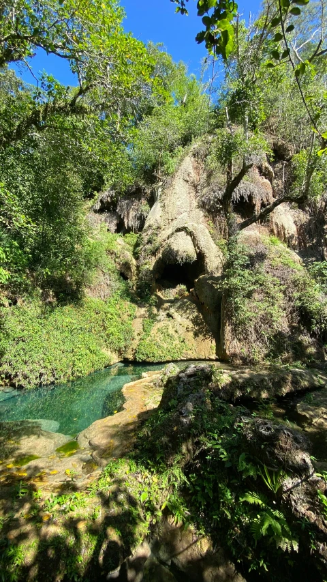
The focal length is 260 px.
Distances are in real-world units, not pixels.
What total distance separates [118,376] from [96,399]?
180 centimetres

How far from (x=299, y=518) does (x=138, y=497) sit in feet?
5.47

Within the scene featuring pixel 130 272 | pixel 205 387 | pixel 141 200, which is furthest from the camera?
pixel 141 200

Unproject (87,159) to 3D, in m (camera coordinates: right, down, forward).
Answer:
(-2.54, -4.37, 8.80)

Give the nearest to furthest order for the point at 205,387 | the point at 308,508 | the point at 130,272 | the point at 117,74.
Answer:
the point at 308,508
the point at 205,387
the point at 117,74
the point at 130,272

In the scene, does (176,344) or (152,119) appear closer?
(176,344)

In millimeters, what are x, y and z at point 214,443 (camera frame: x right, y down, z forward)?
(643, 1909, 3295)

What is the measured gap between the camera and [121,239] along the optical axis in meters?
16.5

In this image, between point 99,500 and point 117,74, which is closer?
point 99,500

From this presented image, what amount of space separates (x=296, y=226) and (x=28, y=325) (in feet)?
46.6

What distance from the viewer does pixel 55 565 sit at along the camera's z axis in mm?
2340

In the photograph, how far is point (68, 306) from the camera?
10.6 meters

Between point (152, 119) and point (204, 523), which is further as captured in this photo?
point (152, 119)

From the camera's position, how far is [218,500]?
2.93m

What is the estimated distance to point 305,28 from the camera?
624 inches

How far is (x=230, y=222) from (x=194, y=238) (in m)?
2.55

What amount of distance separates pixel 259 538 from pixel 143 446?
1.80m

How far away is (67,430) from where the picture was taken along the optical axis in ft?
18.6

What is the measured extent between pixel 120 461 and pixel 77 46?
765 centimetres

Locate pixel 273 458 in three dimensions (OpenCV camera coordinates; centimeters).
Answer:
(119, 181, 285)

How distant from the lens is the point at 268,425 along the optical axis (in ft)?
10.3

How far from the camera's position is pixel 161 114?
17141 millimetres

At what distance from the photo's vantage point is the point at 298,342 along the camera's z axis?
8.91 m
